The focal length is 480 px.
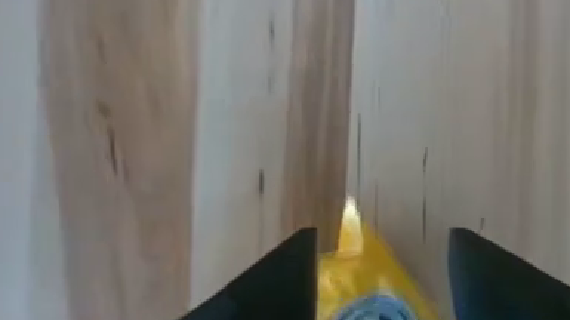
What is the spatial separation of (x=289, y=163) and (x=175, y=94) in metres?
0.038

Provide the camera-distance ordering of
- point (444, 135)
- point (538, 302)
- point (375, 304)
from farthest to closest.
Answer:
point (444, 135)
point (375, 304)
point (538, 302)

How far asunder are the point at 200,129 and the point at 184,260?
0.124 ft

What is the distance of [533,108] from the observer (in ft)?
0.465

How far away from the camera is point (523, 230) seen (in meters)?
0.142

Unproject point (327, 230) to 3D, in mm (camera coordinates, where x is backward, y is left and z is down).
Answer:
(-142, -13, 21)

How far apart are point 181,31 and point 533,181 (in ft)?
0.379

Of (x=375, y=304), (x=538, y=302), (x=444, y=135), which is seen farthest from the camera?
(x=444, y=135)

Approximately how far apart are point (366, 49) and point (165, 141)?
64 mm

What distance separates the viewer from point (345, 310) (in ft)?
0.384

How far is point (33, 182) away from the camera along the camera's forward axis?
0.143 metres

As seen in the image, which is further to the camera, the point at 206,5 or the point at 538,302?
the point at 206,5

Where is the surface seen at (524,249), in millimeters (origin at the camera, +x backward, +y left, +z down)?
(-142, -75, 28)

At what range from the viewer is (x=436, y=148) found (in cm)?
14.2

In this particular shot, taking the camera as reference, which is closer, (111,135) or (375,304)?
(375,304)

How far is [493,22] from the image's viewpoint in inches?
5.57

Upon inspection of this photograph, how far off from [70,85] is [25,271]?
0.054 m

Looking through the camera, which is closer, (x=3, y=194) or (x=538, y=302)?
(x=538, y=302)

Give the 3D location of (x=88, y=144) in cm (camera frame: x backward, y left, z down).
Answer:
(-14.3, 5.5, -0.4)

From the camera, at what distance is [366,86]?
142 millimetres

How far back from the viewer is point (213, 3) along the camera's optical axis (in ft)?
0.467

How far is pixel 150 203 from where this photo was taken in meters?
0.143

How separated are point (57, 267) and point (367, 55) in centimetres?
10.8
